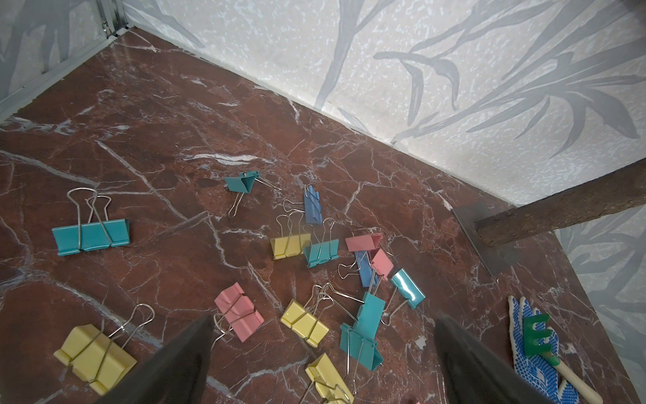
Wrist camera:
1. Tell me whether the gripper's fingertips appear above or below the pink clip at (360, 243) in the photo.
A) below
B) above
A)
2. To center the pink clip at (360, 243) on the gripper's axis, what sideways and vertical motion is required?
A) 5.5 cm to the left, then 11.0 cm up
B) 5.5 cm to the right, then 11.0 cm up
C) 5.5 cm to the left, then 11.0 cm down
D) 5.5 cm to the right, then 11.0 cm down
D)
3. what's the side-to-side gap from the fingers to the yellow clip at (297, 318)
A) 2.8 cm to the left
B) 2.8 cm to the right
A)
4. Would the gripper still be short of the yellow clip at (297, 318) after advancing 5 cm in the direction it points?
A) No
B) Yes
B)
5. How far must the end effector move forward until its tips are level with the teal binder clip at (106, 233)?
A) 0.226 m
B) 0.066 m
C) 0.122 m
C)
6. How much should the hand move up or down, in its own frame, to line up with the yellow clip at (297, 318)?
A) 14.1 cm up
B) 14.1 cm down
B)
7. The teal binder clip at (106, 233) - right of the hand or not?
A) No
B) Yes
A)
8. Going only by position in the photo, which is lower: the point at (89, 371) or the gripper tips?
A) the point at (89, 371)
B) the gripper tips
A)
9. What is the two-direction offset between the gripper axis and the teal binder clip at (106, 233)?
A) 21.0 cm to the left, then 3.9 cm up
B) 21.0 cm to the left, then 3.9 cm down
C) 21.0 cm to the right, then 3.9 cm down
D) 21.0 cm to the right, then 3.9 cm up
B)
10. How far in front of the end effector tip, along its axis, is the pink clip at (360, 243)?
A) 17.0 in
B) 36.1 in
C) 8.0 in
C)
